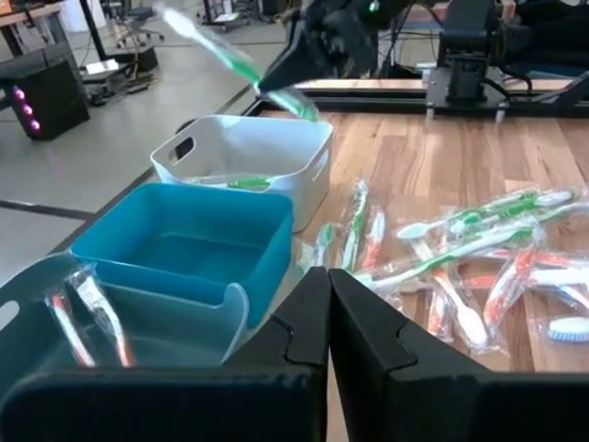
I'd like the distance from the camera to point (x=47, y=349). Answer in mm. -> 345 mm
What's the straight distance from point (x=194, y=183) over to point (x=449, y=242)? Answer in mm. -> 292 mm
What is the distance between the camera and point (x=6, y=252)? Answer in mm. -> 2130 mm
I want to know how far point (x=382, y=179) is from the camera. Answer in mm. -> 544 mm
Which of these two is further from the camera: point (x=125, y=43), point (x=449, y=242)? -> Point (x=125, y=43)
